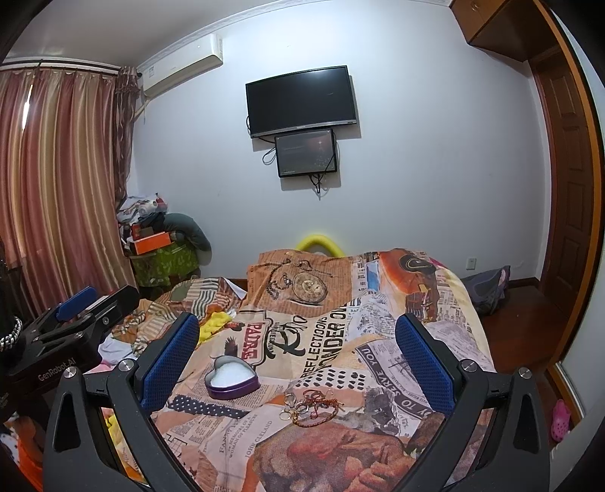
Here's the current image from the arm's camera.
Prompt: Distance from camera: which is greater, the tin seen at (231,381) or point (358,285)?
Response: point (358,285)

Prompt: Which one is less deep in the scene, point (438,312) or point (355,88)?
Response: point (438,312)

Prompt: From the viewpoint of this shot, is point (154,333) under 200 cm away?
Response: yes

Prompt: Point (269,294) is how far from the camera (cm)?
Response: 79 cm

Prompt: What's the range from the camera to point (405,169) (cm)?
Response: 138 cm

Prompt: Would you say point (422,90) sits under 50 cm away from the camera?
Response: no

